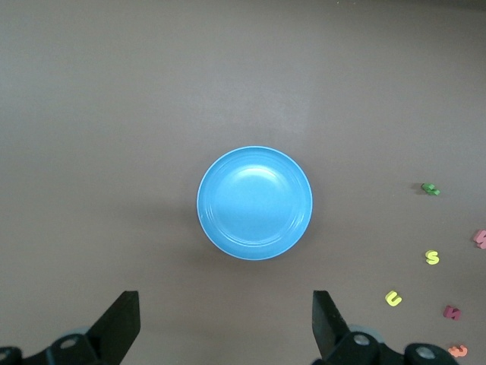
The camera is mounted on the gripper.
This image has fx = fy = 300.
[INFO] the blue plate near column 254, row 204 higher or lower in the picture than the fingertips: higher
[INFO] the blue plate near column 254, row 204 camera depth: 520 millimetres
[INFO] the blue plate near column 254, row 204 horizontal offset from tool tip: 26 millimetres right
